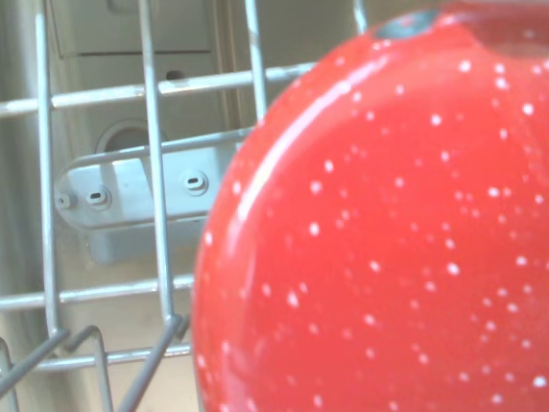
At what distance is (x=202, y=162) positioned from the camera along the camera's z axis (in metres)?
0.211

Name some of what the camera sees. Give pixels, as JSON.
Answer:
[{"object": "red mug", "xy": [397, 232]}]

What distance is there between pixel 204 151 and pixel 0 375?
10.4 centimetres

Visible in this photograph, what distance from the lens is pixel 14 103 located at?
0.175 m

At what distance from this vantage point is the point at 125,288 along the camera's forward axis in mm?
167

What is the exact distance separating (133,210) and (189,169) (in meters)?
0.027

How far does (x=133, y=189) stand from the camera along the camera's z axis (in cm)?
21.5

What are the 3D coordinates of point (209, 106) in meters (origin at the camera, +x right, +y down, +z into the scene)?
(-0.035, -0.053, 0.309)

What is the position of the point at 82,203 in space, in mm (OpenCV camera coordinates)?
(-71, -1, 215)

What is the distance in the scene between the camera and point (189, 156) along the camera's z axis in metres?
0.210

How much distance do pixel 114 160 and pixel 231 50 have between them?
0.415 feet

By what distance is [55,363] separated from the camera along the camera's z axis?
0.199 meters

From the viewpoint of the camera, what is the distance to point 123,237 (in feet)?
0.917

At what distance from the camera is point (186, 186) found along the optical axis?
0.212m
